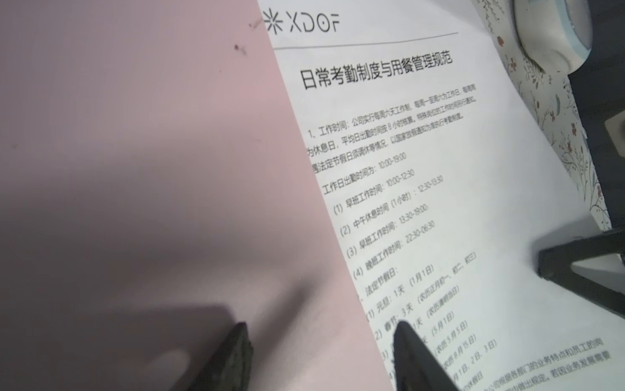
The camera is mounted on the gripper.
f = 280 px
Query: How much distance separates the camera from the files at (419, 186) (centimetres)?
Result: 15.8 cm
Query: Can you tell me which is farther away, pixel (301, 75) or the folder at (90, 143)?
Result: Pixel (301, 75)
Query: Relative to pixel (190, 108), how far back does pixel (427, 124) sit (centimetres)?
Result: 7.3 cm
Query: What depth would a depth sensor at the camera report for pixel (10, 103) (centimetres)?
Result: 7.1 cm
